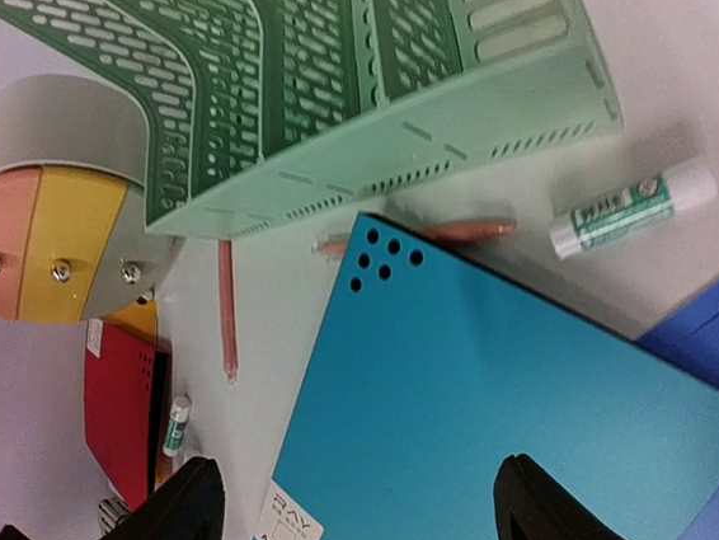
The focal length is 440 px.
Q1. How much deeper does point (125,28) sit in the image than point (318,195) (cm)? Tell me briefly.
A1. About 4 centimeters.

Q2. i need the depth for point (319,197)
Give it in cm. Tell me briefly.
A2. Roughly 28 centimeters from the viewpoint.

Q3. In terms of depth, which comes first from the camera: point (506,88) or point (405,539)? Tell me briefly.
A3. Point (506,88).

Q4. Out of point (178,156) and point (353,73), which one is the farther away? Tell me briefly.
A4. Point (178,156), by depth.

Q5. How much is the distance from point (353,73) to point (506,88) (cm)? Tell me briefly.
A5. 16 centimeters or so.

